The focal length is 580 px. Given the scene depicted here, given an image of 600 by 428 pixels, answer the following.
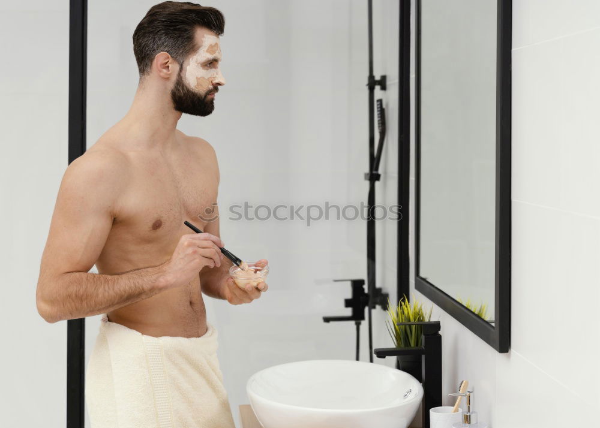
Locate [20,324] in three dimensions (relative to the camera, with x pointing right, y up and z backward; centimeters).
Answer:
(-89, -35, -183)

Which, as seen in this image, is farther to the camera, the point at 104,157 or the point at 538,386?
the point at 104,157

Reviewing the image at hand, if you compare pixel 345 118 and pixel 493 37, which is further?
pixel 345 118

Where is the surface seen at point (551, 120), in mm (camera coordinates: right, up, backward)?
(454, 170, -1044)

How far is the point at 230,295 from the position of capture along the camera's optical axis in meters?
1.56

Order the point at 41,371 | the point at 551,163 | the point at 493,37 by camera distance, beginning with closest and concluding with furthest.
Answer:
1. the point at 551,163
2. the point at 493,37
3. the point at 41,371

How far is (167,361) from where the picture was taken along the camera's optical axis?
53.8 inches

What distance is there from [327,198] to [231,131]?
15.1 inches

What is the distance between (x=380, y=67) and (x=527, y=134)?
2.87ft

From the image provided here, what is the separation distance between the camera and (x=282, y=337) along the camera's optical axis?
1.92 meters

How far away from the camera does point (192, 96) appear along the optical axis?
1483mm

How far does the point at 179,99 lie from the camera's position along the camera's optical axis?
1.48 meters

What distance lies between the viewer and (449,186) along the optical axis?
1559 millimetres

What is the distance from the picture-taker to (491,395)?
1311 millimetres

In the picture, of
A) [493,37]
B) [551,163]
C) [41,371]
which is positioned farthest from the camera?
[41,371]

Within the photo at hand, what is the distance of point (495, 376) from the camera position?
1290 mm

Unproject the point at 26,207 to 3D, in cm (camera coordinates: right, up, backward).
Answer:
(-86, 2, -182)

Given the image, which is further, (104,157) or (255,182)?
(255,182)

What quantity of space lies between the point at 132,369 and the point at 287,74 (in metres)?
1.03

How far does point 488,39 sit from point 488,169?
29 centimetres

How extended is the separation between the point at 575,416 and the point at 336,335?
1.03 m

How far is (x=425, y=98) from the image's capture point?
5.69 ft

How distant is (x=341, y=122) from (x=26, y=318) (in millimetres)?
1192
